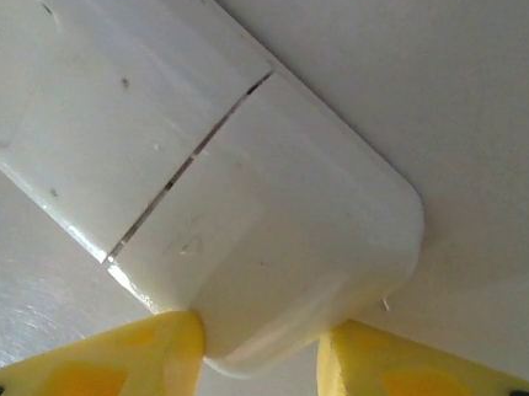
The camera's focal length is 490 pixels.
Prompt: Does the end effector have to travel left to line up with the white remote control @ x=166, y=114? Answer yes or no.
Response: yes

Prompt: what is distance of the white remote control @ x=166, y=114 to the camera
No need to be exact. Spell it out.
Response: three inches

